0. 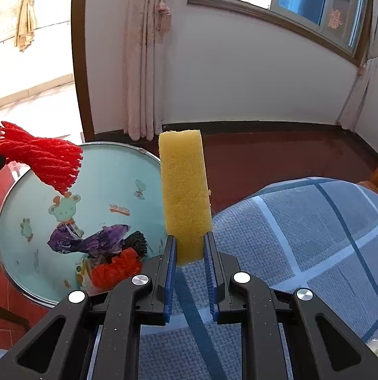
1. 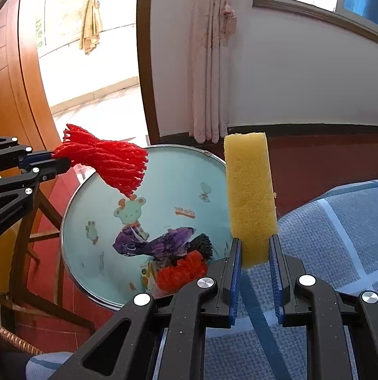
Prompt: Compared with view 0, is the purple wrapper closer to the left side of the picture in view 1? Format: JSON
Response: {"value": "no"}

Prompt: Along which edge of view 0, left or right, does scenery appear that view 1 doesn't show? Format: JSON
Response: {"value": "right"}

